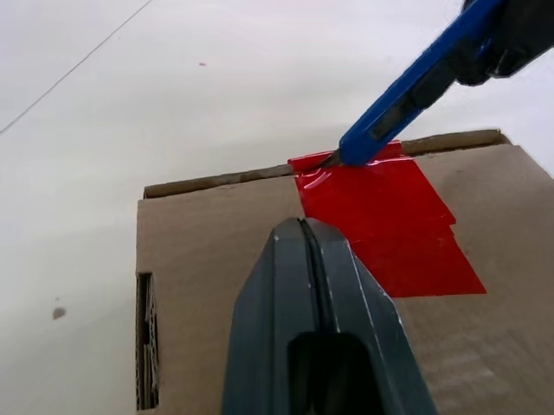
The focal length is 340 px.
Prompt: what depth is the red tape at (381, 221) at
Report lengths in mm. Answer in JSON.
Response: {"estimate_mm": 110}

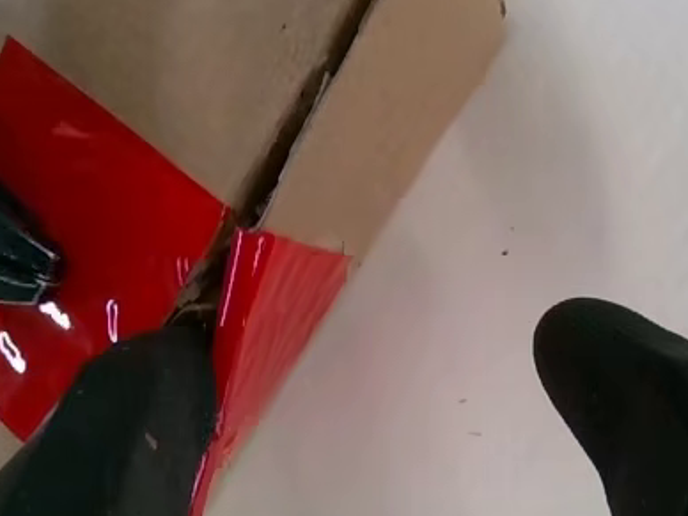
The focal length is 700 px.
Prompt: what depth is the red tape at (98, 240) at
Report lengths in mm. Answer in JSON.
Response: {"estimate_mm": 108}

